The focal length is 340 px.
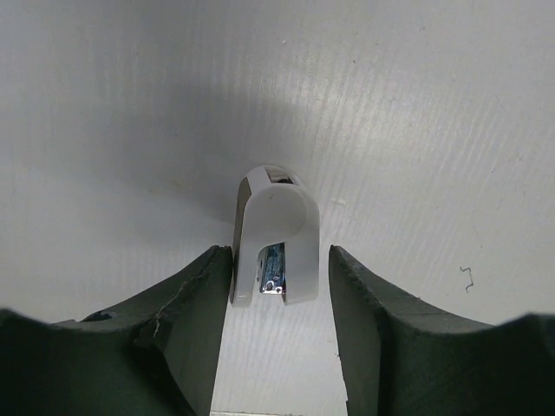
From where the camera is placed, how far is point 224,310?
0.446 ft

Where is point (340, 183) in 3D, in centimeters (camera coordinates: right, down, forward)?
(3.0, -1.3, 16.2)

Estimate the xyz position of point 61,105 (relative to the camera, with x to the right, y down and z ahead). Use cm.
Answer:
(-8.8, -4.3, 13.6)

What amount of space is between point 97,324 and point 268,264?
8.1 cm

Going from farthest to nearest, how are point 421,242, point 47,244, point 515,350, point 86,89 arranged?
1. point 421,242
2. point 47,244
3. point 86,89
4. point 515,350

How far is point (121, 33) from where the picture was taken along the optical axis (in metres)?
0.129

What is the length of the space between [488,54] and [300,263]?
0.401 feet

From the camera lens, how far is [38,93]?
0.438 ft

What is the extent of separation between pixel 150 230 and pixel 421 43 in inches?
5.73

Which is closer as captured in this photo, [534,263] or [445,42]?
[445,42]

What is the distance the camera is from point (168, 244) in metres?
0.164

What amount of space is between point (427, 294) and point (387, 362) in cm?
14.4

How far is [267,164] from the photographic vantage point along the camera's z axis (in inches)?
6.08

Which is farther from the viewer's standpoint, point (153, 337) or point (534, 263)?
point (534, 263)

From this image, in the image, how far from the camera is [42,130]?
0.139 meters

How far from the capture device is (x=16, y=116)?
0.136 meters

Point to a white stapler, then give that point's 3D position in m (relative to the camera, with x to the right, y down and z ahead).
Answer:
(277, 212), at (0.000, 0.000, 0.126)

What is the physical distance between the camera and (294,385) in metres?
0.209
